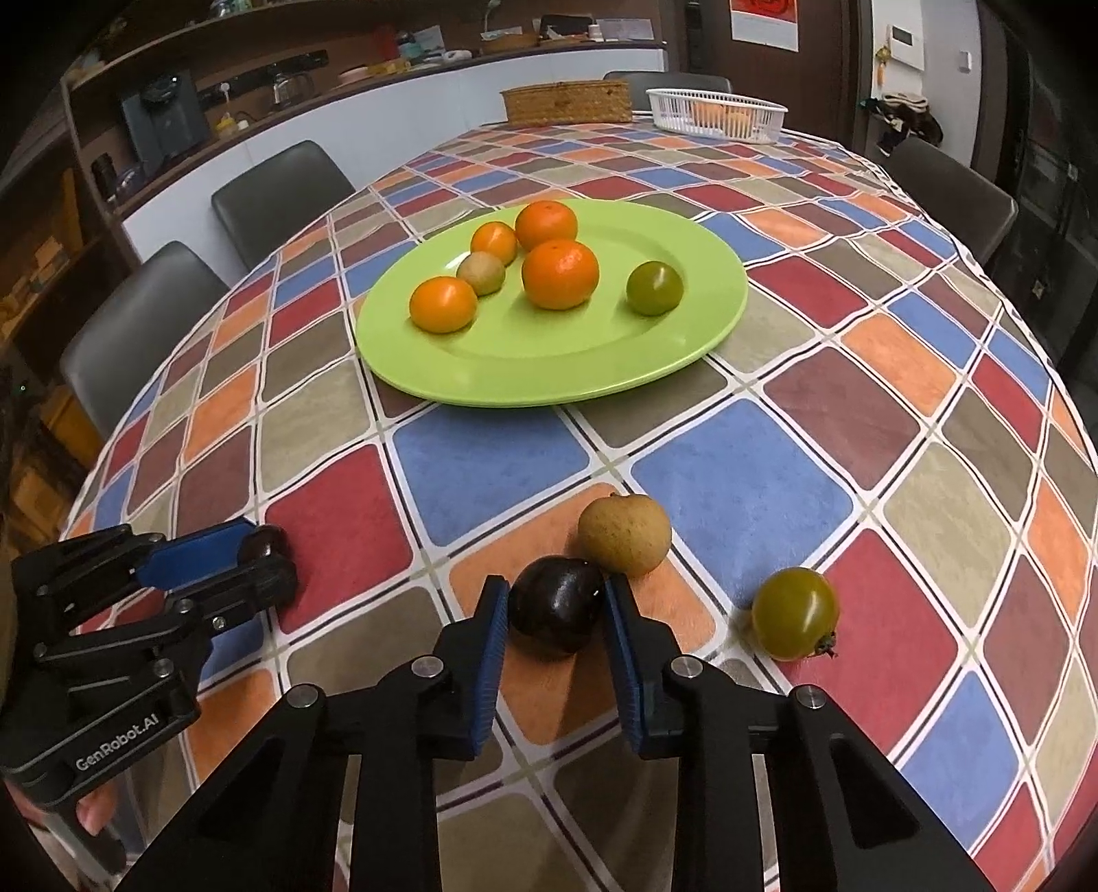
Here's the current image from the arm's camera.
Q1. Say someone nudges the green tomato near (795, 613) straight away from the middle of the picture. Would it slide right or left?
A1. right

Q2. Suppose another picture is butted against this photo's right edge. Is the green tomato near (795, 613) nearer that shared border than the opposite edge?
A2. yes

